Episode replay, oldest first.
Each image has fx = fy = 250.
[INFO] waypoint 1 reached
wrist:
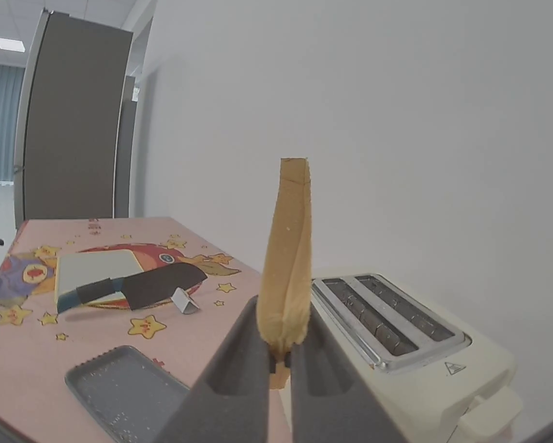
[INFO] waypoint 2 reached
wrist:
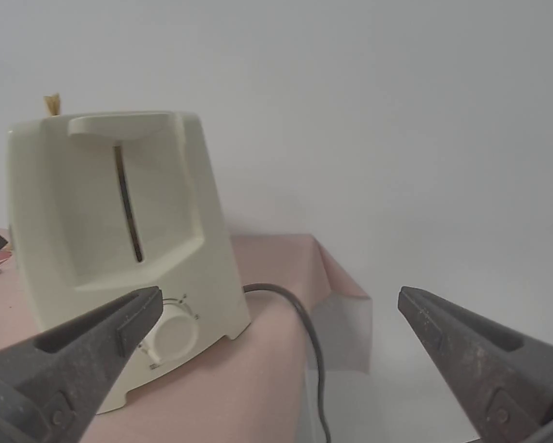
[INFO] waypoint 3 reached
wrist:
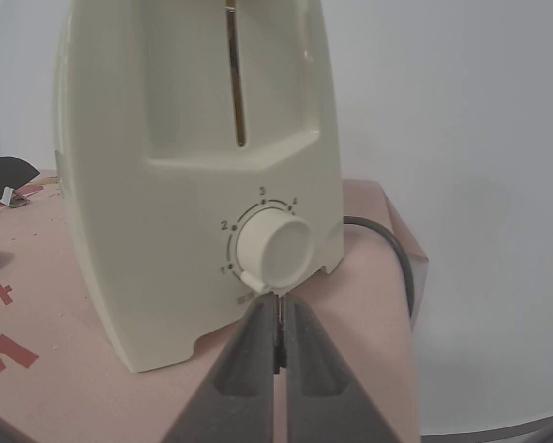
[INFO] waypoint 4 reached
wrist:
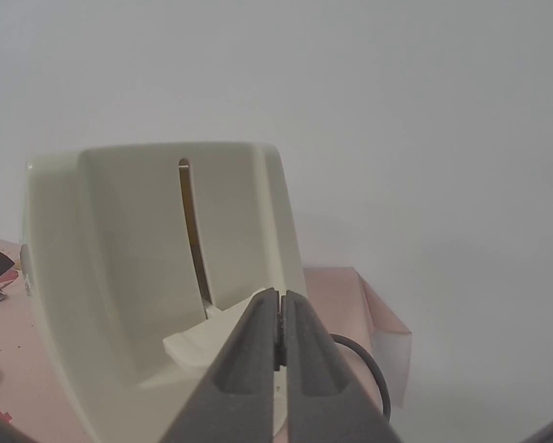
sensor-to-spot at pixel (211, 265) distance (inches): 4.1
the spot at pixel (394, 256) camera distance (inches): 12.7
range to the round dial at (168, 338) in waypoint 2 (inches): 5.0
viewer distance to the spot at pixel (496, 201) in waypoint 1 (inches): 10.8
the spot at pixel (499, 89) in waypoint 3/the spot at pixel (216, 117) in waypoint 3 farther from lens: spot at pixel (499, 89) in waypoint 3
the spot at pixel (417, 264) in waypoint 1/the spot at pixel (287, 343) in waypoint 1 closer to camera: spot at pixel (287, 343) in waypoint 1
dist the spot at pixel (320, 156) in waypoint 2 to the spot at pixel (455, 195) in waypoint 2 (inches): 7.8
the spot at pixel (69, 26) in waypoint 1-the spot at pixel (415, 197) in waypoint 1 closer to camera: spot at pixel (415, 197) in waypoint 1
